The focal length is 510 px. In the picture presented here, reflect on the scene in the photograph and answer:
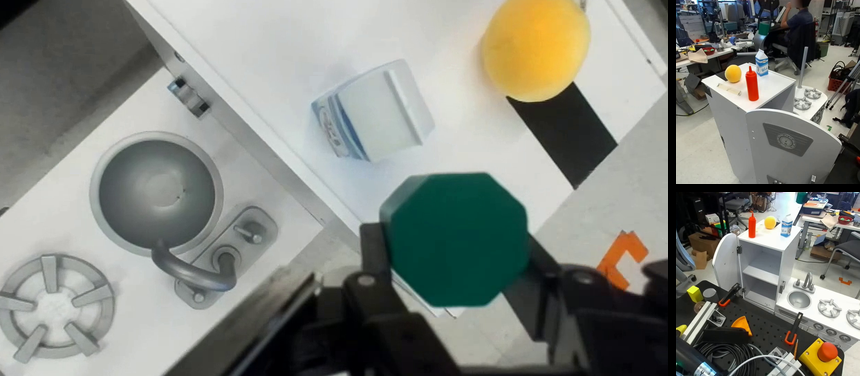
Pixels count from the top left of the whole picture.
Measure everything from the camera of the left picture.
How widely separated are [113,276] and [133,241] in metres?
0.052

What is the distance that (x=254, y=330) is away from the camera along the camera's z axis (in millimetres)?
106

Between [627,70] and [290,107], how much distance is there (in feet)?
0.819

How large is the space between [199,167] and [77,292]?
217 mm

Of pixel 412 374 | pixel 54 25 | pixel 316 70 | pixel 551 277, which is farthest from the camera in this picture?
pixel 54 25

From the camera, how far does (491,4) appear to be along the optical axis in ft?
1.127

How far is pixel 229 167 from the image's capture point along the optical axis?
0.694m

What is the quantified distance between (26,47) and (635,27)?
108.3 centimetres

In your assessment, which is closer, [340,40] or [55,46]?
[340,40]

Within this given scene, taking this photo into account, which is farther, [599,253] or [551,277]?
[599,253]

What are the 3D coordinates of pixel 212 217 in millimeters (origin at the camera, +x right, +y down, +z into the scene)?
(-164, 41, 696)

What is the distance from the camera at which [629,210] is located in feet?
4.420

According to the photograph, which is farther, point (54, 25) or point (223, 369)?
point (54, 25)

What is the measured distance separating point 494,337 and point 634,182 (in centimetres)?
57.1

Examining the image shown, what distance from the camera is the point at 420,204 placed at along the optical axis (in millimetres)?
147

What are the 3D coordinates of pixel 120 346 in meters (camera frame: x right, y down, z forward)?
(-0.283, 0.211, 0.680)

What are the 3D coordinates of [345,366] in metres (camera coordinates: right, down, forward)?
(0.003, 0.043, 0.121)

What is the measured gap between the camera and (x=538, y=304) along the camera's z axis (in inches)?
5.35

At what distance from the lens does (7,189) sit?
1.060m

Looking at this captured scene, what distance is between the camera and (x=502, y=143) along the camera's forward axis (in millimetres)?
351

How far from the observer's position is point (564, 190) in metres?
0.361

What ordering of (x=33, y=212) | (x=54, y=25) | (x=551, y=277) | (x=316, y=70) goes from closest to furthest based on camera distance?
(x=551, y=277) → (x=316, y=70) → (x=33, y=212) → (x=54, y=25)

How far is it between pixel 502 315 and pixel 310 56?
1.207 m
